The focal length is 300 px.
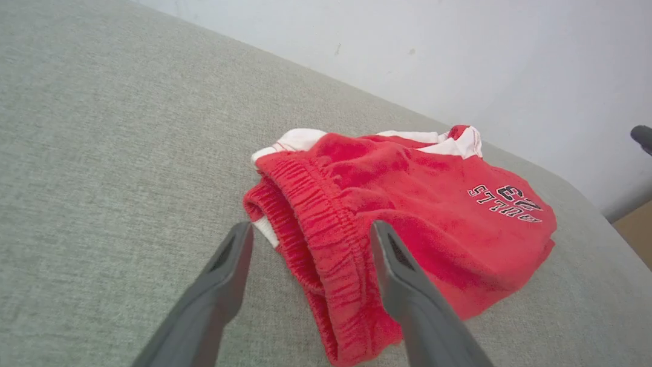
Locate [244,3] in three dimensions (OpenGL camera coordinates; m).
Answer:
(-0.129, 0.281, -0.464)

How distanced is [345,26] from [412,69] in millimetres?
151

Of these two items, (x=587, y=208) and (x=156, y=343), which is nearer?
(x=156, y=343)

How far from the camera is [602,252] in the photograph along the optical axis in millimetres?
369

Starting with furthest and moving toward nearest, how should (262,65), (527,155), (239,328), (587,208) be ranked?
(527,155)
(587,208)
(262,65)
(239,328)

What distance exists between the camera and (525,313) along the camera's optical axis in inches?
8.50

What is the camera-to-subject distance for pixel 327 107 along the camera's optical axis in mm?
299

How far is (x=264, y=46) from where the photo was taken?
511 millimetres

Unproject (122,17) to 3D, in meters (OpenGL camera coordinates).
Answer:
(-0.190, 0.155, -0.270)

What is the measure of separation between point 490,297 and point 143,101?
0.252 meters

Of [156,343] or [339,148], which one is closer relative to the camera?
[156,343]

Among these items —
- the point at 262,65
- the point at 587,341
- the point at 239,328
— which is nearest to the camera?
the point at 239,328

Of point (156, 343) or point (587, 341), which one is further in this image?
point (587, 341)

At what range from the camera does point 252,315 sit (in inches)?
5.37

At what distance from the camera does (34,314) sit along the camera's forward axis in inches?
4.10

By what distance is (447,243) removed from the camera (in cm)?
15.9

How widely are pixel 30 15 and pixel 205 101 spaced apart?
0.507 ft

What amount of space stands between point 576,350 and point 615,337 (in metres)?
0.078

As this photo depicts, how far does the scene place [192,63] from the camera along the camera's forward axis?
0.252 m

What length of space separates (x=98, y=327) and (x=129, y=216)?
49 millimetres

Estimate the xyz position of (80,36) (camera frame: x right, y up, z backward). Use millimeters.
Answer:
(-187, 112, -219)

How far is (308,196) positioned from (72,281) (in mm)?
101

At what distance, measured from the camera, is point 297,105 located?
0.274 metres
